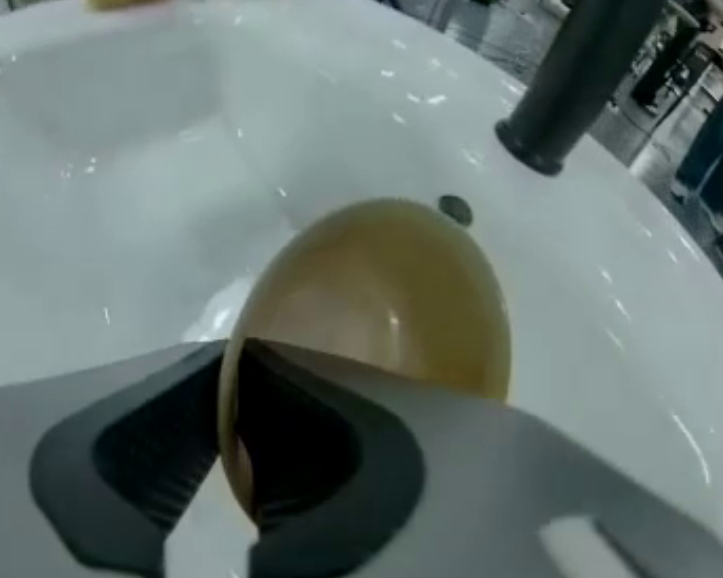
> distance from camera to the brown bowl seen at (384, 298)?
15.2cm.
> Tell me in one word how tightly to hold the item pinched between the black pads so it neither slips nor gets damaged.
Firmly
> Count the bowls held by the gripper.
The gripper is holding one bowl.
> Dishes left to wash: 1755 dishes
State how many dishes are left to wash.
1755 dishes
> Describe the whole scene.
A gripper with black finger pads holds a tan bowl by its rim over a glossy white sink. A dark cylindrical faucet stands at the upper right, and a cluttered floor area is visible beyond the basin's edge.
